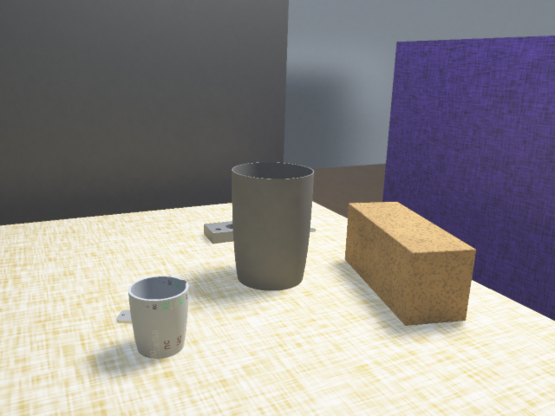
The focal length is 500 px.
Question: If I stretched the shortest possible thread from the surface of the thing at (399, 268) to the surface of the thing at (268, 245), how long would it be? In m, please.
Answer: 0.075 m

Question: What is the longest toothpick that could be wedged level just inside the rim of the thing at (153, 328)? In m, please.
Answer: 0.056 m

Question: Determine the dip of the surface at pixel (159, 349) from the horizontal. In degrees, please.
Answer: 82 deg

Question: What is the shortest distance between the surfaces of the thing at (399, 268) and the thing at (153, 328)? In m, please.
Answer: 0.250 m

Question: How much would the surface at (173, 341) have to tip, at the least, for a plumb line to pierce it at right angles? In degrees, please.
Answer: 83 deg

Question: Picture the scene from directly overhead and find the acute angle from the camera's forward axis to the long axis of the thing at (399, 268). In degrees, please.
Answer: 13 deg

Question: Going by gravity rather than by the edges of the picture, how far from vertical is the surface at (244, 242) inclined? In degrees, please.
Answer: 3 deg

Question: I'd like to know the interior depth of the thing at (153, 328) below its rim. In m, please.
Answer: 0.063 m

